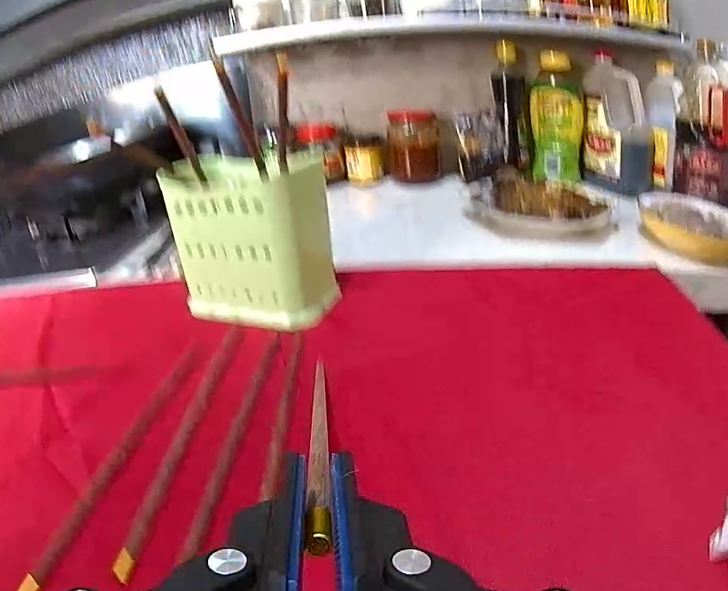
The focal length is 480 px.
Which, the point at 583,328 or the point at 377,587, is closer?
the point at 377,587

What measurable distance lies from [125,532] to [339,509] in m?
0.20

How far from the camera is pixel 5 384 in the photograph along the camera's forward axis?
1.163 feet

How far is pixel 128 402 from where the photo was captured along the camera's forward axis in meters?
0.33

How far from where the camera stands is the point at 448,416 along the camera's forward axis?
295mm

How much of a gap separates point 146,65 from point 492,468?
3.093 feet

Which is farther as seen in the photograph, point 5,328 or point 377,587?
point 5,328

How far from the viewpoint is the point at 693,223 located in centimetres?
50.8

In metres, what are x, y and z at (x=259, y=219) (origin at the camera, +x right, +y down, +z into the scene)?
(-0.082, -0.061, 0.373)

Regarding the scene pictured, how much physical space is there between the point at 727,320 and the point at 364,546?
2.175 ft

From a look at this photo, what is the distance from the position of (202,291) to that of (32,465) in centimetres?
22.6

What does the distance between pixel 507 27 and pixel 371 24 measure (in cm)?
21.0

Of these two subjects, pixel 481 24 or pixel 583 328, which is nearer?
pixel 583 328

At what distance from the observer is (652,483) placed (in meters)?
0.23

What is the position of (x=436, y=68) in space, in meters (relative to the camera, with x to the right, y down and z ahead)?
(0.139, -0.415, 0.798)

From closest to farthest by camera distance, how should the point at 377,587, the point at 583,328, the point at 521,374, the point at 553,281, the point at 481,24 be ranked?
the point at 377,587 < the point at 521,374 < the point at 583,328 < the point at 553,281 < the point at 481,24

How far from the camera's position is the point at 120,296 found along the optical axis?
1.646 feet

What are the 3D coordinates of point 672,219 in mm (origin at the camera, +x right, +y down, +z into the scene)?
(394, -106, 517)

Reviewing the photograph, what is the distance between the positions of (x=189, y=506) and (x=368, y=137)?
0.74 meters

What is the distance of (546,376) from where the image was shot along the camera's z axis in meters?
0.32

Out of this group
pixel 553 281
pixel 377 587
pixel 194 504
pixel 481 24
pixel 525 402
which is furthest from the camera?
pixel 481 24

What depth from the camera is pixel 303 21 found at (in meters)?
0.69

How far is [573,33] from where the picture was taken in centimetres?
63.5
